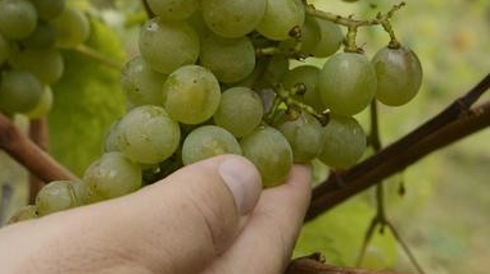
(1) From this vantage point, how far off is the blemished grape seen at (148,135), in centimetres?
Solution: roughly 37.5 centimetres
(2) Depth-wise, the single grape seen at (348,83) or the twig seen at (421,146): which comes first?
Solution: the single grape
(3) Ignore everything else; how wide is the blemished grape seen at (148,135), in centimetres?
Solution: roughly 1.5 centimetres
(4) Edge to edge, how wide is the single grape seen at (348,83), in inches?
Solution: roughly 0.5 inches
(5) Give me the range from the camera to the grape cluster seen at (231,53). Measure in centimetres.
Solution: roughly 38.4 centimetres
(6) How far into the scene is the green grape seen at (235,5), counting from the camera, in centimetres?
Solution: roughly 37.4 centimetres
